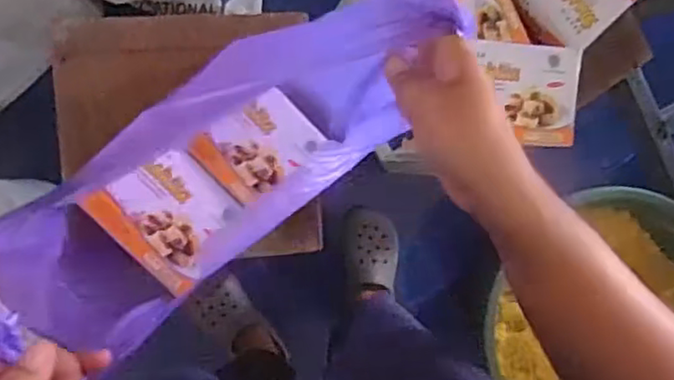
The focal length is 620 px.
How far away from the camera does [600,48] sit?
1194 millimetres

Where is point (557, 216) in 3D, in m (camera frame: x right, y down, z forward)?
(0.120, 0.014, 0.337)

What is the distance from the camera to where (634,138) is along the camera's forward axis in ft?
3.90

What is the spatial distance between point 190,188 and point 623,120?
3.001 ft

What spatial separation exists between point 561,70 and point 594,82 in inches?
23.44

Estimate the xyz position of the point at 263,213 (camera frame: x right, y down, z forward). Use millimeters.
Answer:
(-77, 25, 651)

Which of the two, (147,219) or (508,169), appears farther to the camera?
(147,219)

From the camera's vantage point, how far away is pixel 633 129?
3.915ft

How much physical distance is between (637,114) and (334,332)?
923 mm

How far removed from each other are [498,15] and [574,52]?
0.10 m

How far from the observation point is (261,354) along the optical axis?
50.0cm

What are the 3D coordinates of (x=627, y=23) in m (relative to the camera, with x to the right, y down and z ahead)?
(0.546, -0.312, 1.161)

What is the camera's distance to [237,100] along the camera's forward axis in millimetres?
629

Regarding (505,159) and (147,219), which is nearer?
(505,159)

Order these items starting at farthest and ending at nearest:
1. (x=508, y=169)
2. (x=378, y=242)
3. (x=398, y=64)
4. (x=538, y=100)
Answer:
(x=538, y=100) → (x=378, y=242) → (x=398, y=64) → (x=508, y=169)

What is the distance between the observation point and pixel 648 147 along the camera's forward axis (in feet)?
3.83

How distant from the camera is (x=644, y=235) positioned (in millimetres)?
1196

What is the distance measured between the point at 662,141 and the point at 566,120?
0.57 meters

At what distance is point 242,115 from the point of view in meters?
0.63

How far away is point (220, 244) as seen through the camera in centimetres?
64.4

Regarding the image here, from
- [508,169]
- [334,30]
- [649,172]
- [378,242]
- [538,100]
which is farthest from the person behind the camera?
[649,172]

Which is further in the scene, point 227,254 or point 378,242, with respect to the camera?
point 227,254

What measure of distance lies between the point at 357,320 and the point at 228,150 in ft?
0.79
